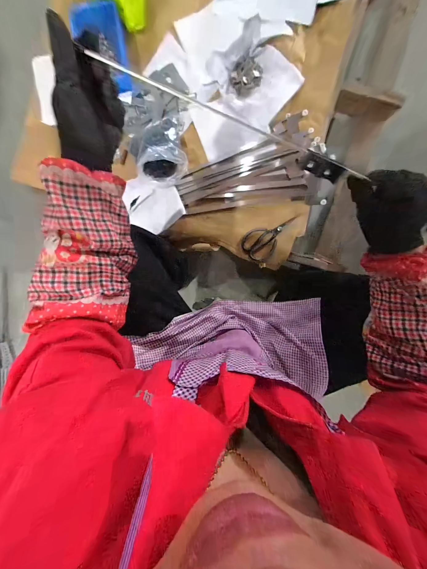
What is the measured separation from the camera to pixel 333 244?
2.462ft

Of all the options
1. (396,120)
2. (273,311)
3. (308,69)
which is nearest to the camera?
(273,311)

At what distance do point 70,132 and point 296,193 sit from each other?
586mm

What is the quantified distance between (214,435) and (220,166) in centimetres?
69.9

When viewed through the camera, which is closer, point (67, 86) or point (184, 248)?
point (67, 86)

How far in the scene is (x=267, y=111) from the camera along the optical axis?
0.617 metres

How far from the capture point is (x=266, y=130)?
0.625 meters

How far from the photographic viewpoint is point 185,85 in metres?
0.639

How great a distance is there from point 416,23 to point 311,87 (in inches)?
20.93

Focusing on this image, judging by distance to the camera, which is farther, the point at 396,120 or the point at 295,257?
the point at 396,120

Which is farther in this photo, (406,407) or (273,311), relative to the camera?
(273,311)

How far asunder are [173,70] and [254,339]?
32.14 inches

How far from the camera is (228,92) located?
62.7 cm

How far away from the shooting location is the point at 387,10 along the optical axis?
64.1cm

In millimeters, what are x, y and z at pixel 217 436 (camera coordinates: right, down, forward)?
(3, 112, 153)

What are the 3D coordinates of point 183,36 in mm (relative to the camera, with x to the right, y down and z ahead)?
(-88, -736, 619)

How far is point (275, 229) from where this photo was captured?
0.673 metres

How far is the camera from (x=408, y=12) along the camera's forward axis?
750 millimetres

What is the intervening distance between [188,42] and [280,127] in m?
0.375

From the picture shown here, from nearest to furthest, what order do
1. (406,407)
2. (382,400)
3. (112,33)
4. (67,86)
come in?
(67,86) → (406,407) → (382,400) → (112,33)

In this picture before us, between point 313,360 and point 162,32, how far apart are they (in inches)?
38.52

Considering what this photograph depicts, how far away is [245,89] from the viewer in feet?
2.033

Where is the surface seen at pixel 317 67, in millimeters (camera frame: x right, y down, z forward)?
(310, -649, 624)
